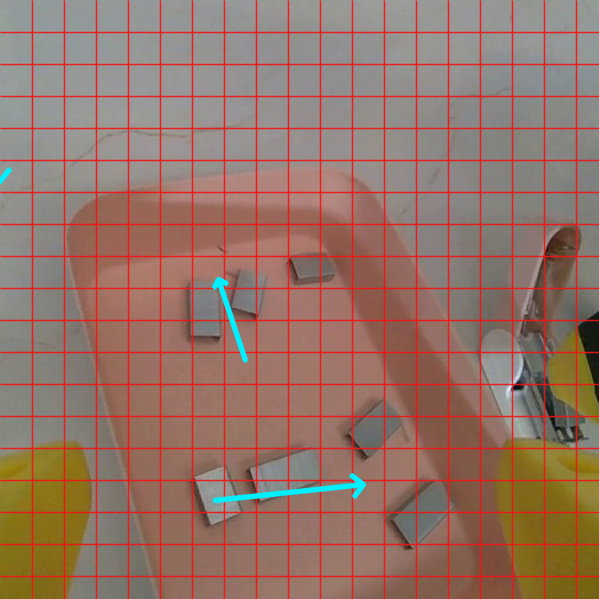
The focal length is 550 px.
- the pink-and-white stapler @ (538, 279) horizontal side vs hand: Right.
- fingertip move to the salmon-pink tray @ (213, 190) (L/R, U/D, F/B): 3.1 cm to the left / 0.3 cm up / 14.3 cm forward.
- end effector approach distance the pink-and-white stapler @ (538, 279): 14.4 cm.
